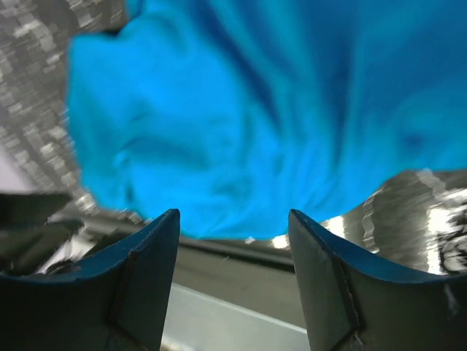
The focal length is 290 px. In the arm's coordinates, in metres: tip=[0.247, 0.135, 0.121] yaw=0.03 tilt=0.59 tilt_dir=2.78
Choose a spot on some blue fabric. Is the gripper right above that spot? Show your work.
Blue fabric: at (307, 126)
Where the gripper would land: (298, 139)
Offset right in the image ≈ 0.004 m
Offset up in the image ≈ 0.011 m
Image right, in the arm's axes = (cos(yaw), sin(yaw)) = (cos(0.03), sin(0.03)) = (1.000, 0.030)
Image up, in the arm's axes = (-sin(yaw), cos(yaw)) = (-0.030, 1.000)
Move = offset right × image right + offset up × image up = 0.004 × (1.000, 0.030) + 0.011 × (-0.030, 1.000) = (0.004, 0.011) m
Goal = tip + move = (0.247, 0.135) + (0.004, 0.011) = (0.251, 0.146) m
Length of the move = √(0.004² + 0.011²) = 0.012 m
Lined up (within 0.02 m)? 0.012 < 0.02, so yes
